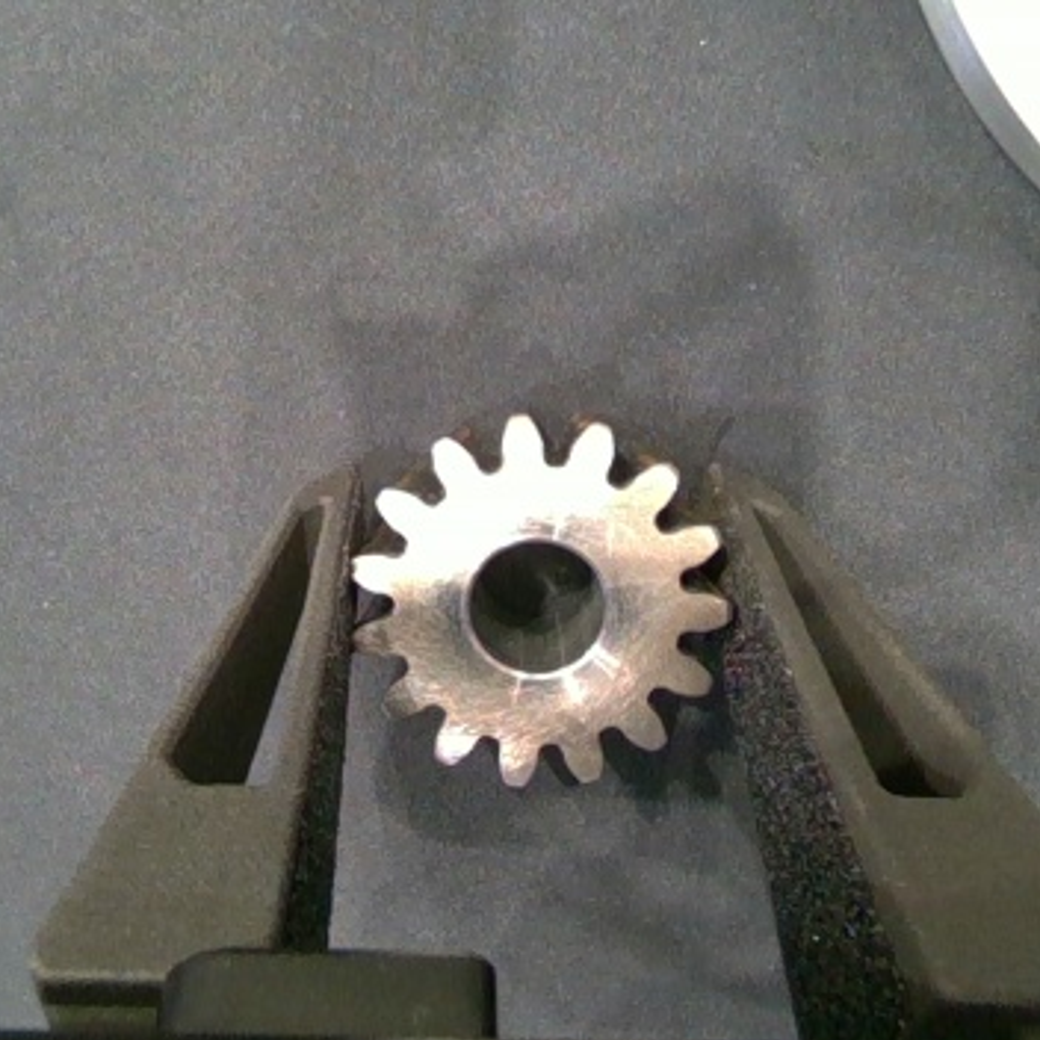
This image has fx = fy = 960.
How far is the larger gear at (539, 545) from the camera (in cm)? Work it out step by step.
Real span: about 3.8 cm
Endpoints: (534, 422), (549, 744)
Apparent span = sqrt((549 - 534)^2 + (744 - 422)^2) = 322 px
Distance from the camera = focal length * real span / apparent span = 960 * 3.8 / 322 = 11.3 cm
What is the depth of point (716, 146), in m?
0.12
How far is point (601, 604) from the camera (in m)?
0.11
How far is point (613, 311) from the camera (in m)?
0.13
